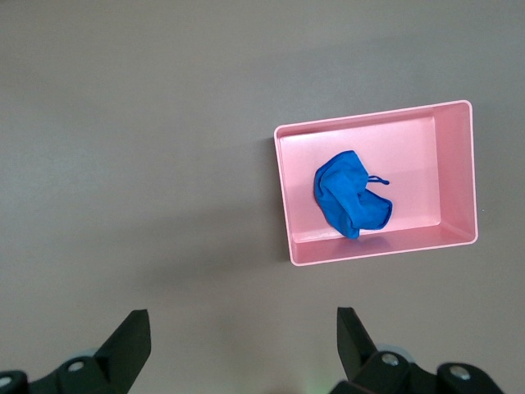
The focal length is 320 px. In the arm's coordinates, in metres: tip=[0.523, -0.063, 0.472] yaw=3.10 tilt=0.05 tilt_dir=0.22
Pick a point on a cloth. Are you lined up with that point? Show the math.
Cloth: pixel (350, 207)
Going straight down, the gripper lands at: (268, 197)
Offset right in the image: about 0.149 m
Offset up in the image: about -0.012 m
Image right, in the arm's axes = (cos(yaw), sin(yaw)) = (cos(3.10), sin(3.10)) = (-0.999, 0.042)
Image up, in the arm's axes = (-sin(yaw), cos(yaw)) = (-0.042, -0.999)
Move = offset right * image right + offset up * image up = 0.149 * (-0.999, 0.042) + (-0.012) * (-0.042, -0.999) = (-0.148, 0.018) m
New position = tip + move = (0.523, -0.063) + (-0.148, 0.018) = (0.375, -0.045) m
Distance to move = sqrt((-0.148)^2 + 0.018^2) = 0.149 m
Lined up (within 0.02 m)? 0.149 >= 0.02, so no
